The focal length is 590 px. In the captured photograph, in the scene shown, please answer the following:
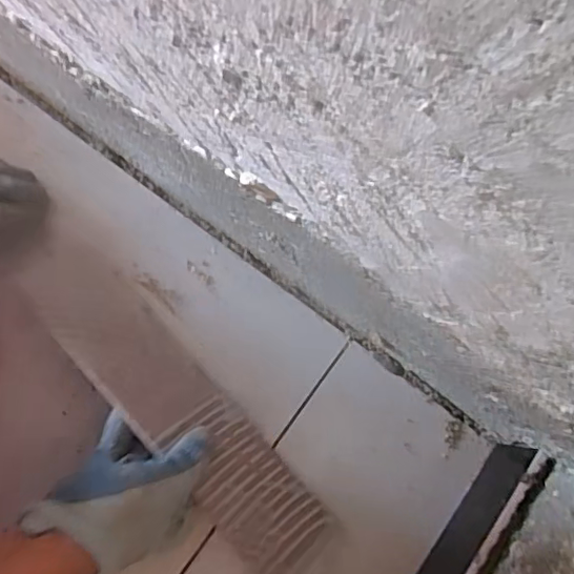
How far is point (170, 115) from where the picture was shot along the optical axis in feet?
1.187

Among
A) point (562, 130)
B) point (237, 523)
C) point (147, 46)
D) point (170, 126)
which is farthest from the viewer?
point (237, 523)

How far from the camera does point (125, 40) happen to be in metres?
0.308

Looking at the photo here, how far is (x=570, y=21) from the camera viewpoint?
0.132 m

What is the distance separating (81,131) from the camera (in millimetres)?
562

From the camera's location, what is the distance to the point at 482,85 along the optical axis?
167 millimetres

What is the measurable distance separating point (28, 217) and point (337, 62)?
39.2 cm

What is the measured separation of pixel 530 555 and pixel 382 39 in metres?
0.374

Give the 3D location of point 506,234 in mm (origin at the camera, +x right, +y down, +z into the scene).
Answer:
(85, -21, 232)

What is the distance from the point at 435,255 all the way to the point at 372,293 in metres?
0.113

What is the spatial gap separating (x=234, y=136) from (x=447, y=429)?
13.17 inches

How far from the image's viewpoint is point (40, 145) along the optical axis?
55.9 cm

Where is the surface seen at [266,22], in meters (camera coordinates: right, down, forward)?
(-0.008, -0.095, 0.209)

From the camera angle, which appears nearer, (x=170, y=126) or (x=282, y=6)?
(x=282, y=6)

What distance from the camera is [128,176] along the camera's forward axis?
0.559 meters

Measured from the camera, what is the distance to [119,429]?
0.462 m

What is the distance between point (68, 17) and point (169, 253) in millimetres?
250

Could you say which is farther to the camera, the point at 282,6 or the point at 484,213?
the point at 484,213

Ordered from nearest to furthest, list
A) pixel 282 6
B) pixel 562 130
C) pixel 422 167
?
pixel 562 130 → pixel 282 6 → pixel 422 167

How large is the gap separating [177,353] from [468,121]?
0.382 m

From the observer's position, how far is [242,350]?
53.2 centimetres

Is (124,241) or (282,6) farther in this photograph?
(124,241)

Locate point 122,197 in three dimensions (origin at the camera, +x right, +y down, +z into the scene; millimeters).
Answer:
(-157, -86, 556)
